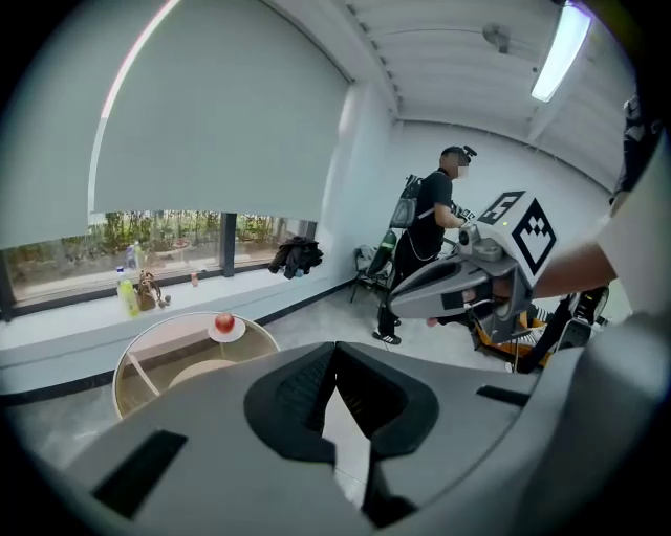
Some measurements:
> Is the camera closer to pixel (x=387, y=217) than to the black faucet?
Not in the image.
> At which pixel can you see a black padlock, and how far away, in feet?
Not visible.
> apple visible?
Yep.
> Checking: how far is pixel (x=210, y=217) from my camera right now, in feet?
3 ft.
